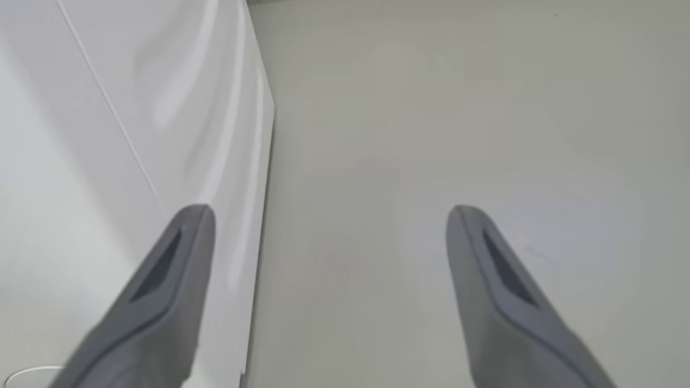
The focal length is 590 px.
Of the spot at pixel 475,25 and the spot at pixel 617,333, the more distant from the viewpoint is the spot at pixel 475,25.
The z-distance from the camera to the spot at pixel 124,253 is 0.317 m.
The vector from the spot at pixel 597,331 to the spot at pixel 41,91 has a length of 0.451 m.
From the viewpoint of this photo, the spot at pixel 597,331 is 0.502 m away.
The spot at pixel 632,336 is at a depth of 0.495 m.
From the viewpoint of this photo, the spot at pixel 41,91 is 0.242 m away.
In this image, the depth of the spot at pixel 282,167 is roughly 0.686 m.
